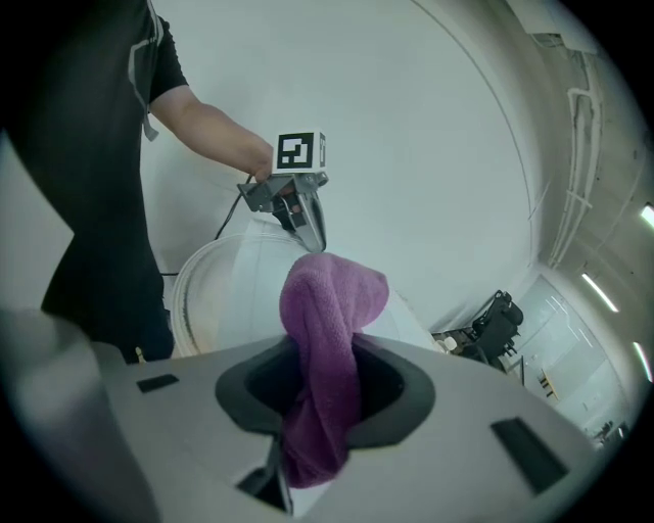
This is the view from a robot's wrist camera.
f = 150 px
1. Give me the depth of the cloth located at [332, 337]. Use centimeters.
7.8 cm
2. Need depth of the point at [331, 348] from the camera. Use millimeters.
77 mm
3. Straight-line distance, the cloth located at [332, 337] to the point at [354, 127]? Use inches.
24.1 in
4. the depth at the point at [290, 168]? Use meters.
0.225 m
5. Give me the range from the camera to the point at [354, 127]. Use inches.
16.8 in
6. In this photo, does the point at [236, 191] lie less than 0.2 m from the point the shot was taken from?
nope
